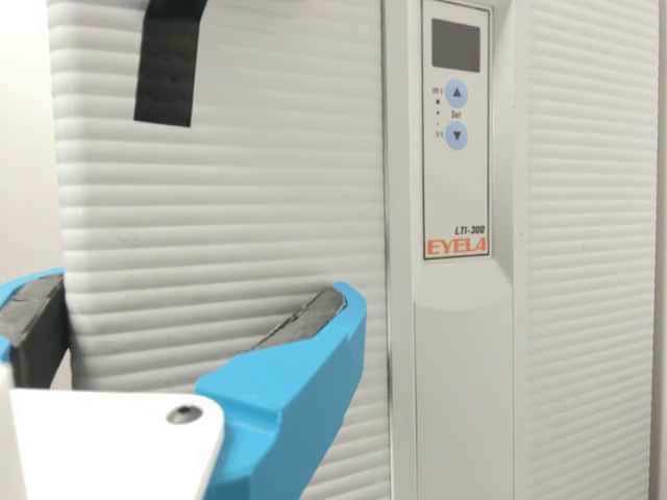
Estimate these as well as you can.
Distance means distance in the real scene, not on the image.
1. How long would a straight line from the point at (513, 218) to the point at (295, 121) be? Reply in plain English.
It's about 0.088 meters.
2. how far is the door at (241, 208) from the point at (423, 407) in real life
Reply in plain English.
0.088 meters
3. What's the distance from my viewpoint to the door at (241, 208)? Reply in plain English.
It's roughly 0.126 meters from the lens.
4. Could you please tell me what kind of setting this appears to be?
It appears to be an indoor space, possibly a laboratory, with a plain pale wall behind the equipment.
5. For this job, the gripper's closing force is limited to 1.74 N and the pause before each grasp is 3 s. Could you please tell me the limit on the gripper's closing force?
1.74 N
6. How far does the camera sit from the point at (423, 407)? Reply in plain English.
Roughly 0.154 meters from the viewpoint.
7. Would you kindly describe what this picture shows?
A gripper with blue, black-padded jaws is in front of a pale, ridged appliance that has a small dark display, two blue arrow buttons and an orange EYELA logo.
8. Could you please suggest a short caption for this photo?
A blue-jawed gripper in front of a pale EYELA LTI-300 unit.
